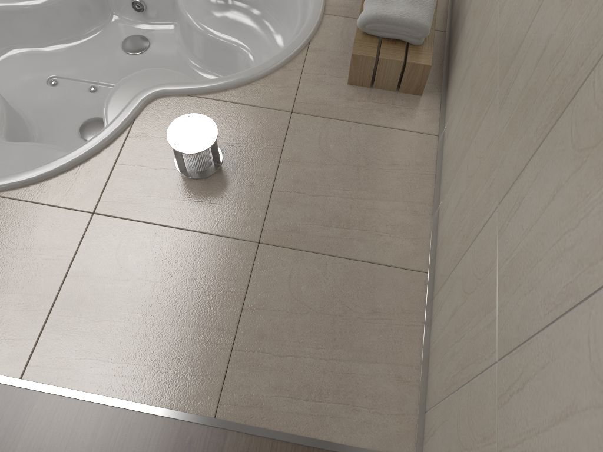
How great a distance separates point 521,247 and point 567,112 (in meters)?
0.22

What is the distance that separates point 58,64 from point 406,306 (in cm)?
225

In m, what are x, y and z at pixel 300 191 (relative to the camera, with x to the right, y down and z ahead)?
(0.00, -0.11, 1.60)

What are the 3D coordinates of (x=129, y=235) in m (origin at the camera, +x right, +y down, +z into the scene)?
(-0.50, 0.03, 1.51)

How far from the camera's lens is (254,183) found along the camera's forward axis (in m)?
1.61

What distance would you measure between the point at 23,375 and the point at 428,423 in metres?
1.01

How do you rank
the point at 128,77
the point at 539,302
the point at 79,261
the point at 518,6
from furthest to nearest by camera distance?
the point at 128,77, the point at 79,261, the point at 518,6, the point at 539,302

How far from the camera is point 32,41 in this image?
8.88 ft

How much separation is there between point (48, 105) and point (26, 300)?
1.48 m

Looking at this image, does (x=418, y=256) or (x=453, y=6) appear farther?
(x=453, y=6)

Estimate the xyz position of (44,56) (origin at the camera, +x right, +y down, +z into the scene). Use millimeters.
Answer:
(-1334, -878, 2709)

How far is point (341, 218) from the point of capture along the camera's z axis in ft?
5.10

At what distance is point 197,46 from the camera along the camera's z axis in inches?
103

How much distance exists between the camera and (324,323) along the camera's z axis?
4.59ft

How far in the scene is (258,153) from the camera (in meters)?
1.66

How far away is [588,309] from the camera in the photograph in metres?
0.59

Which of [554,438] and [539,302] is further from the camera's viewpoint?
[539,302]

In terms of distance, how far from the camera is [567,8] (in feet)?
2.69

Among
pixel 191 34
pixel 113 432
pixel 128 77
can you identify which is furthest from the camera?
pixel 191 34

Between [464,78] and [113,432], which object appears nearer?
[113,432]

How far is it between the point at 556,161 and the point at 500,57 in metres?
0.51

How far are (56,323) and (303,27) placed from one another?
1299 millimetres

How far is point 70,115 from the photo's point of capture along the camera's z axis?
8.29 feet
